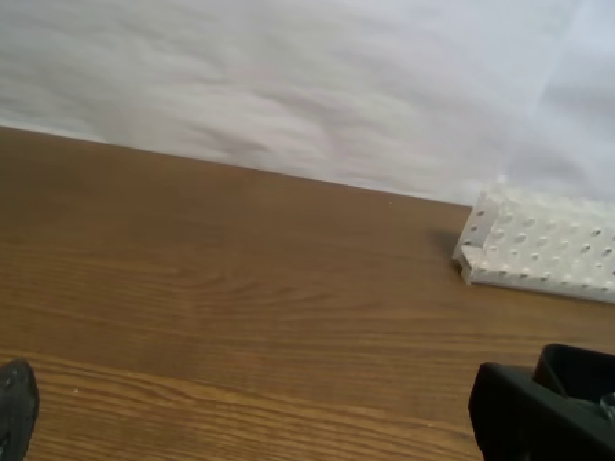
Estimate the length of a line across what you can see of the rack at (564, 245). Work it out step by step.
Real span ≈ 10.0 cm
Edge pixels: (557, 293), (573, 198)
Span in the image = √((573 − 557)² + (293 − 198)²) = 96 px
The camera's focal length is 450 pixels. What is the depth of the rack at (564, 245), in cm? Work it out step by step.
Distance = focal length × real span / span in the image = 450 × 10.0 / 96 = 46.9 cm
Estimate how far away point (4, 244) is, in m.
0.41
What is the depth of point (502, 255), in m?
0.45
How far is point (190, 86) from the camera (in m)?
0.59
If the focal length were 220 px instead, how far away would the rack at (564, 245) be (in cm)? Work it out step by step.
Distance = focal length × real span / span in the image = 220 × 10.0 / 96 = 22.9 cm
